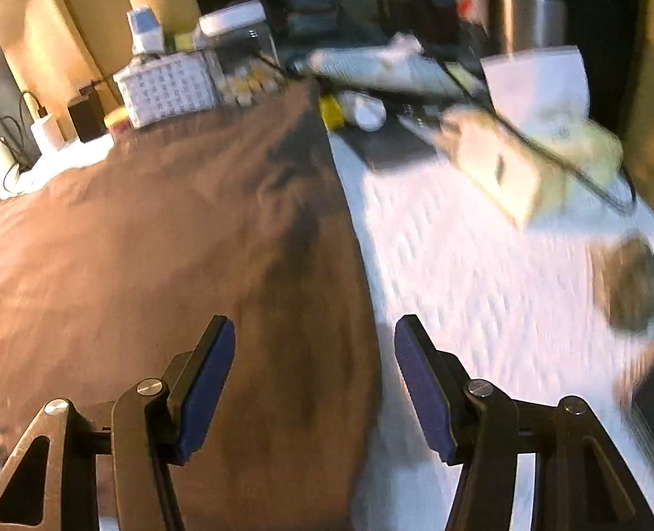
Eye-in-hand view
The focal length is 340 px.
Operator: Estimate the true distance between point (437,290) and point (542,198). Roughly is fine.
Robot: 9 cm
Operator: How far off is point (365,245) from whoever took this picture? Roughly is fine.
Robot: 22 cm
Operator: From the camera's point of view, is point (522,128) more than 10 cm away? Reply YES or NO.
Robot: YES
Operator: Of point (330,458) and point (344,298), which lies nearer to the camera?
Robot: point (330,458)
